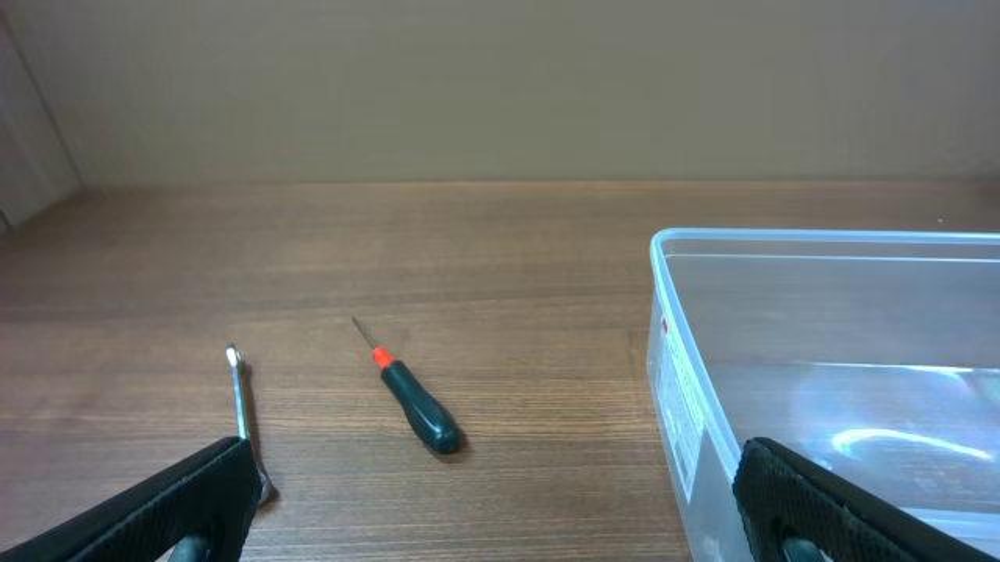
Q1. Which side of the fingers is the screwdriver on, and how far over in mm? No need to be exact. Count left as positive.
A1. 39

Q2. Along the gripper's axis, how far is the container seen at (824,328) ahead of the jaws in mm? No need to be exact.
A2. 211

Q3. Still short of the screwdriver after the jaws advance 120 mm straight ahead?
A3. yes

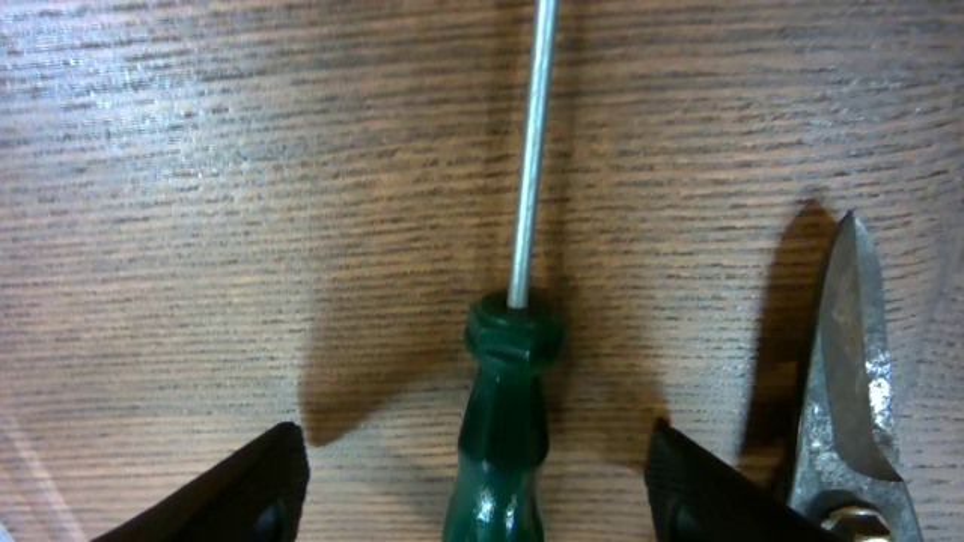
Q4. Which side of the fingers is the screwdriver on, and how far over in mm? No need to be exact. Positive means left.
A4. -6

